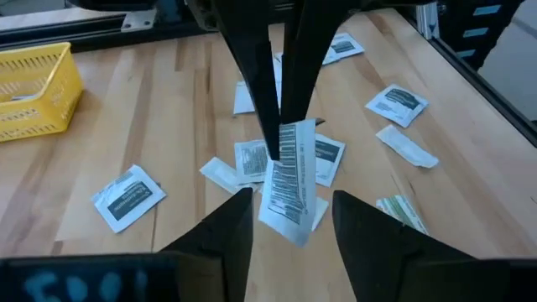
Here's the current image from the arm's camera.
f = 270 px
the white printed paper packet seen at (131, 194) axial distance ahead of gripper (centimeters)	12.7
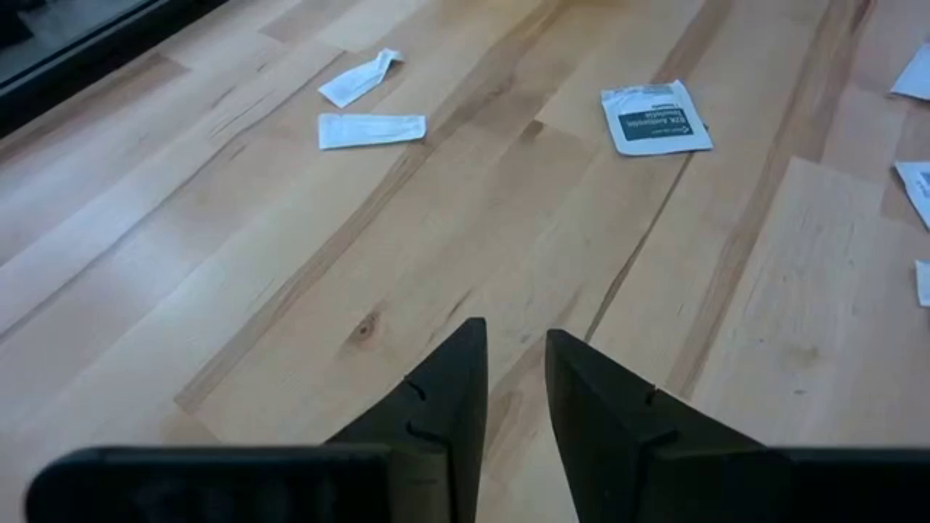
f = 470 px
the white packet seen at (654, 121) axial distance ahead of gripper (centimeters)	17.6
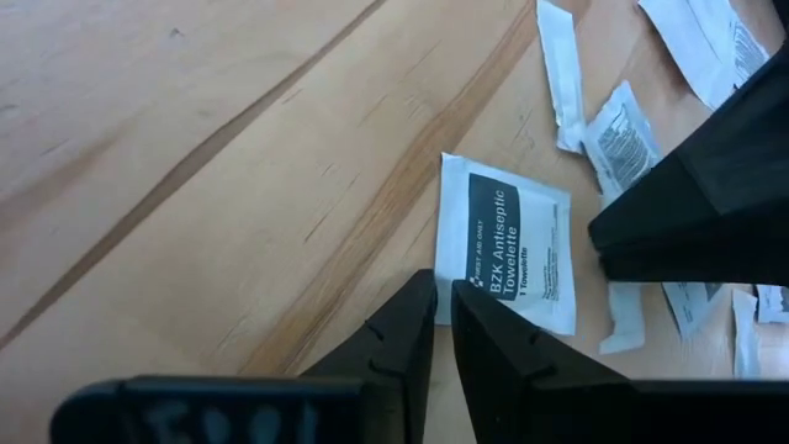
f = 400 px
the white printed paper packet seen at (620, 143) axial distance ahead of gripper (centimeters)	7.3
